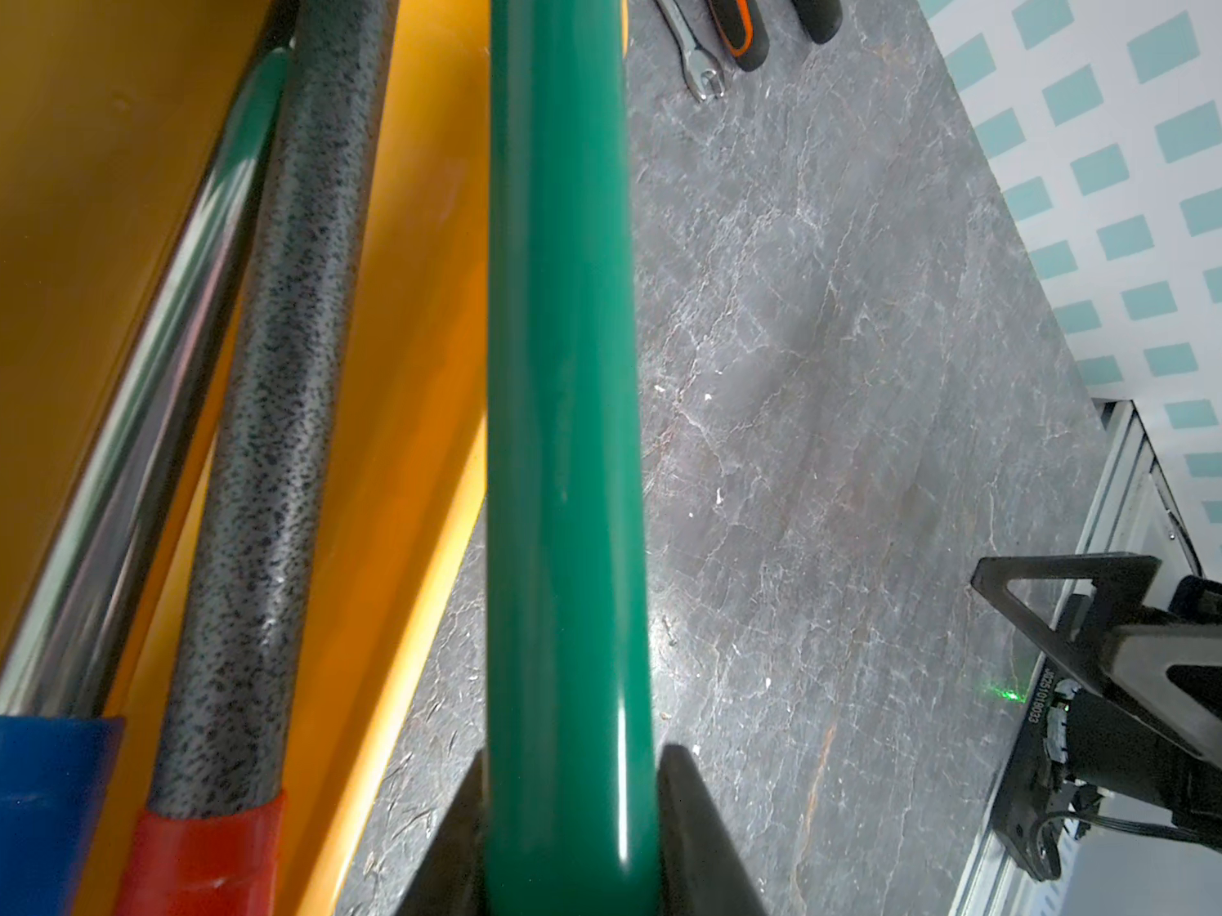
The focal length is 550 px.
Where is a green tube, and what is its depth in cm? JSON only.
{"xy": [573, 805], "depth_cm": 5.8}
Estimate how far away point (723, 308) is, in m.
0.287
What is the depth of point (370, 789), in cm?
12.7
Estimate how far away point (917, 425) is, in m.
0.364
